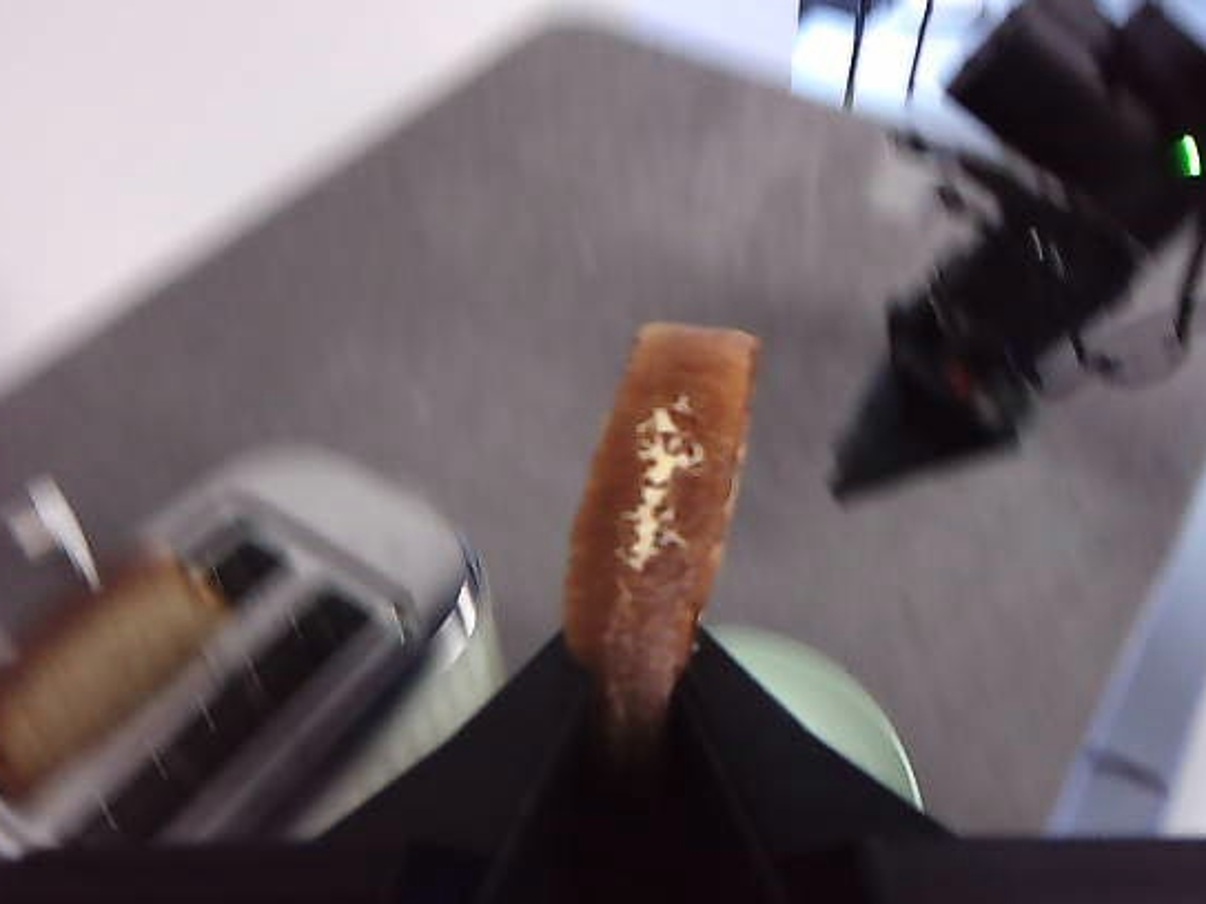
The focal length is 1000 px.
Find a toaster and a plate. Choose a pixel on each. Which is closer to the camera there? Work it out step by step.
Toaster: pixel (238, 623), depth ≈ 43.3 cm
Plate: pixel (845, 718), depth ≈ 57.1 cm
Depths: 43.3 < 57.1
Closer: toaster
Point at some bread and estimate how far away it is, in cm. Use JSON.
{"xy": [670, 488], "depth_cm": 10.9}
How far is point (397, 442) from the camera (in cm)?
72.6
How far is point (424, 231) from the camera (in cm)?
87.4
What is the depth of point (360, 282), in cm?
83.2
